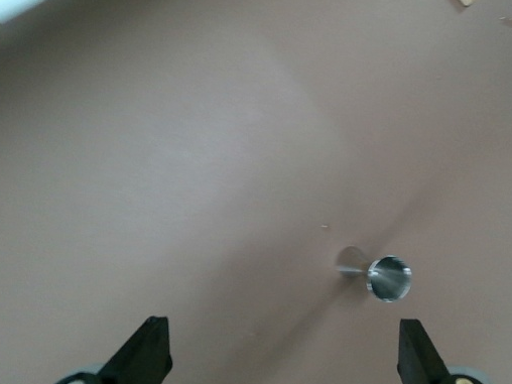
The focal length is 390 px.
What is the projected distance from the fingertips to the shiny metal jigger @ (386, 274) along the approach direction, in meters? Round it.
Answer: 0.25 m.
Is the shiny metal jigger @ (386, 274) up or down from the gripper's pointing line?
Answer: In the gripper's own frame, pointing straight at the shiny metal jigger @ (386, 274) requires the gripper to move down.
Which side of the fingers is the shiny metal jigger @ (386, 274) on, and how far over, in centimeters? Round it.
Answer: For the shiny metal jigger @ (386, 274): 9 cm to the right.
